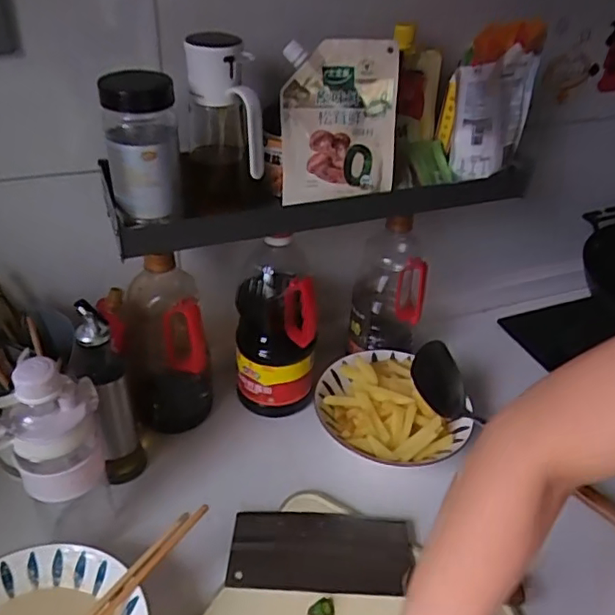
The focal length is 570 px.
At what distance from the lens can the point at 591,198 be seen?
3.127 feet

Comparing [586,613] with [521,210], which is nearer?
[586,613]

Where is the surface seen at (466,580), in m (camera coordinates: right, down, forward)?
(0.104, 0.179, 0.376)

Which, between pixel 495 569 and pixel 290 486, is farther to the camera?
pixel 290 486

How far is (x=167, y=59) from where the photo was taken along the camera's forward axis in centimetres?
54.5

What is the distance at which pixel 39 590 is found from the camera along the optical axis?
542 millimetres

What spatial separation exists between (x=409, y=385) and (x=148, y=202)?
0.398 m

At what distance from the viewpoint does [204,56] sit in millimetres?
521

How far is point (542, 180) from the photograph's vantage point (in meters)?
0.872

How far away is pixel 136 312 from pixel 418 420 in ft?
1.203

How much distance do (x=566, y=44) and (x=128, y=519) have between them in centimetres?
80.8

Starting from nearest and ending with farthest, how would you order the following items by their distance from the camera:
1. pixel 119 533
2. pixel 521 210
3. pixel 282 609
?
pixel 282 609 < pixel 119 533 < pixel 521 210

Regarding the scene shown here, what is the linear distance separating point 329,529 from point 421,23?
548 millimetres

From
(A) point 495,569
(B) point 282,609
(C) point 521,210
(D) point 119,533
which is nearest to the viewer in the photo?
(A) point 495,569

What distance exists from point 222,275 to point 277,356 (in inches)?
5.55

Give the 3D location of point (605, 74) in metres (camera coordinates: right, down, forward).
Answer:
(0.419, -0.328, 0.805)

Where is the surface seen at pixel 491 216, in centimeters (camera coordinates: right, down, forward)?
(28.1, -13.9, 87.5)

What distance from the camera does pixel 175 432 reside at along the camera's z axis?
74.9 cm

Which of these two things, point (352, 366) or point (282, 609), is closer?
point (282, 609)

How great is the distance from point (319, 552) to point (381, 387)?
0.215 meters

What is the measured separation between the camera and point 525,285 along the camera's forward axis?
0.999 metres

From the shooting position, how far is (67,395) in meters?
0.525

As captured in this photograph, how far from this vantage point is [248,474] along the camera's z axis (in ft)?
2.277
